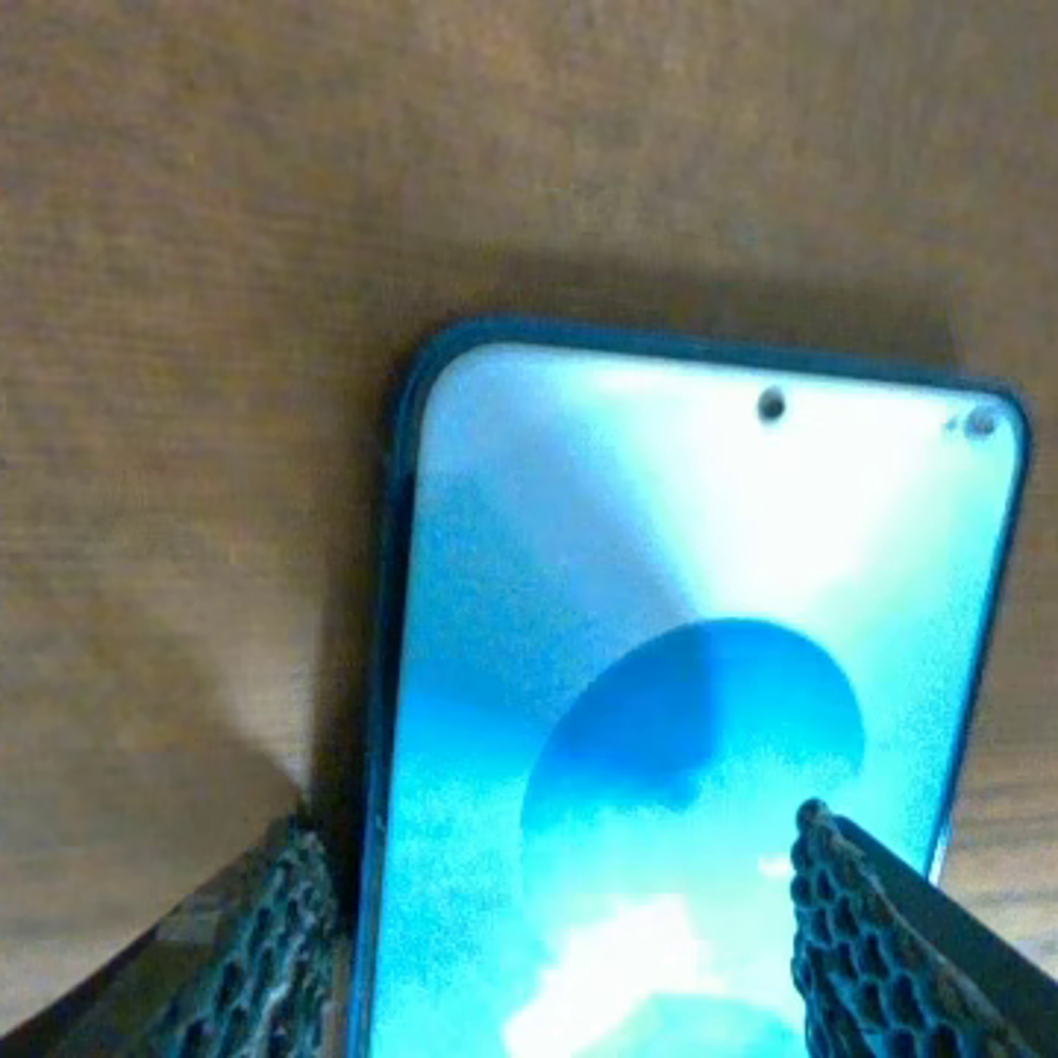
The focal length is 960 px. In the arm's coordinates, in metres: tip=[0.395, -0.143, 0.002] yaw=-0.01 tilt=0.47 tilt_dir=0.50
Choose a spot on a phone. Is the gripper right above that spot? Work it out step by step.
Phone: pixel (703, 515)
Going straight down, the gripper lands at: (546, 846)
Gap right in the picture ≈ 0.017 m
Gap up in the picture ≈ 0.034 m
Picture right, in the arm's axes = (cos(yaw), sin(yaw)) = (cos(-0.01), sin(-0.01)) = (1.000, -0.010)
Picture up, in the arm's axes = (-sin(yaw), cos(yaw)) = (0.010, 1.000)
Move = gap right × picture right + gap up × picture up = 0.017 × (1.000, -0.010) + 0.034 × (0.010, 1.000) = (0.017, 0.034) m
Target = tip + move = (0.395, -0.143) + (0.017, 0.034) = (0.412, -0.109) m
Length of the move = √(0.017² + 0.034²) = 0.038 m
Lined up (within 0.02 m)? 0.038 ≥ 0.02, so no
